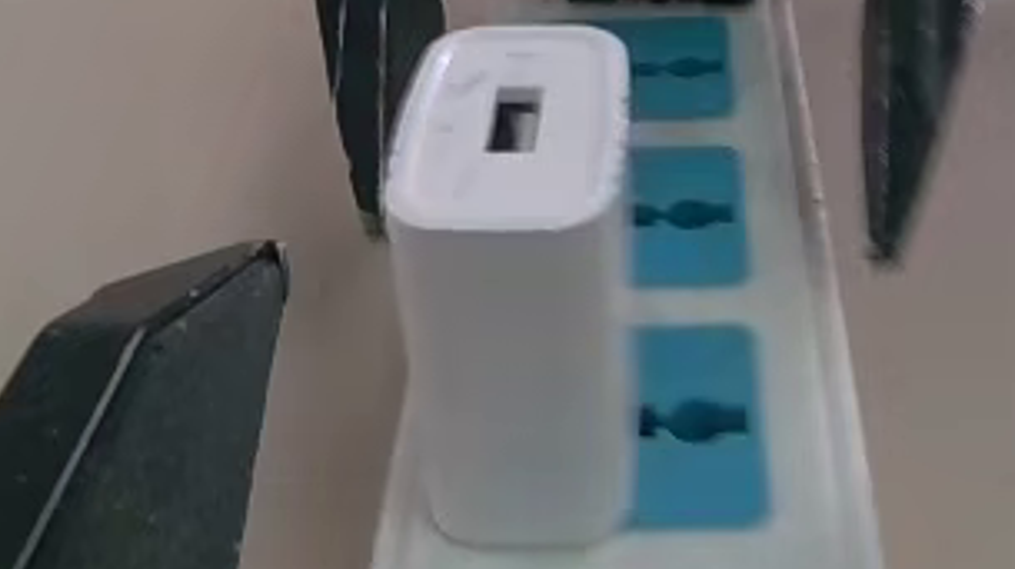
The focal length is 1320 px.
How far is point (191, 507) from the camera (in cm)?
8.1
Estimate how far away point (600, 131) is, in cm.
12.9
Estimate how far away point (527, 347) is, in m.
0.126
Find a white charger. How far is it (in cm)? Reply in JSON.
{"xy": [507, 174], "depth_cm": 12.4}
